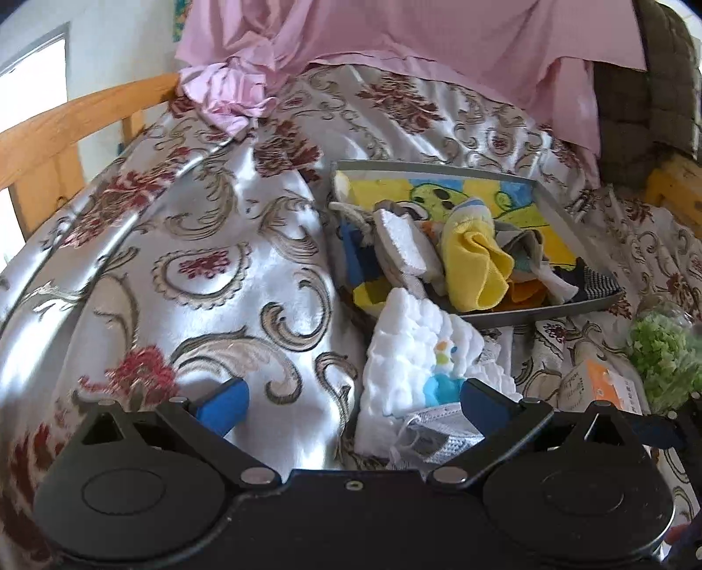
From this vantage point, how far off is the spot at pixel x=327, y=57 (m)?
Answer:
approx. 0.568 m
Which one is more distant from the lens: the spot at pixel x=385, y=475 or the satin bedspread seen at x=188, y=245?
Answer:
the satin bedspread seen at x=188, y=245
The spot at pixel x=330, y=36: how much farther than the white quilted cloth seen at x=412, y=354 (m)?
Answer:
approx. 0.432 m
how far is the satin bedspread seen at x=188, y=245 from the spot at pixel x=327, y=57 in real life
Give it in m.
Answer:
approx. 0.611 m
Camera distance of the spot at pixel x=500, y=87 (m)?
Answer:
approx. 0.732 m
Distance from camera to the spot at pixel x=379, y=242: does it exceed 0.5 m?
Answer:
no
What is the depth value of the spot at pixel x=146, y=230 (m)?
Answer:
approx. 0.214 m
